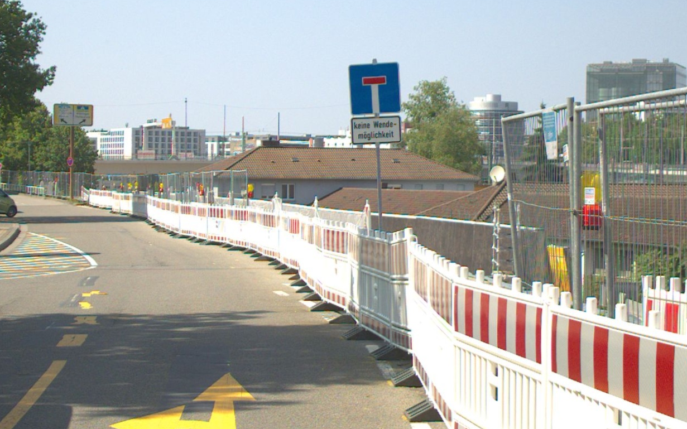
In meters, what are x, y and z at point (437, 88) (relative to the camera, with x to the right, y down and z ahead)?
(1.10, -1.46, 22.38)

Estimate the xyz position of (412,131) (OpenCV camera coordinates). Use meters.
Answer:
(0.81, -0.96, 22.49)

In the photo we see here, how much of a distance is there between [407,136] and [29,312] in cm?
526

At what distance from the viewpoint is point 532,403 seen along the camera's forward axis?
29.4ft

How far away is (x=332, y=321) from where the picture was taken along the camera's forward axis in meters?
22.2

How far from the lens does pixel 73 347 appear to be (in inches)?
733

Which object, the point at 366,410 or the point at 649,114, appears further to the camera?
the point at 366,410

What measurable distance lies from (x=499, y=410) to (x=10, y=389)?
6.39 metres

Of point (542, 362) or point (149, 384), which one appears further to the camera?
point (149, 384)

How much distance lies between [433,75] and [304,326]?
11.5ft

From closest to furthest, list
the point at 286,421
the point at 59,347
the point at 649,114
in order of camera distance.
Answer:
the point at 649,114, the point at 286,421, the point at 59,347

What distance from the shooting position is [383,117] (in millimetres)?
22532

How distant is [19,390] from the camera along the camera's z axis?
49.1 feet

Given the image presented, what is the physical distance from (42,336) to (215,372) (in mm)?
4251

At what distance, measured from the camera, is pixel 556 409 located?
8.49 metres

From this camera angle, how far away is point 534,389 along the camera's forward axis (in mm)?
8922

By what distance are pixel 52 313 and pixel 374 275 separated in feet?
19.4

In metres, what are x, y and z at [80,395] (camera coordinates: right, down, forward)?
(-2.01, 1.37, 14.53)

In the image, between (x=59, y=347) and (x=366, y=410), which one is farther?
(x=59, y=347)

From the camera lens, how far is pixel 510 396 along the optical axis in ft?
31.5

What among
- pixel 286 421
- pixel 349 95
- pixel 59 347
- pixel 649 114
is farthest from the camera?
pixel 349 95

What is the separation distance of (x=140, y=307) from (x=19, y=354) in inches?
267

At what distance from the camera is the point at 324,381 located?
50.2ft
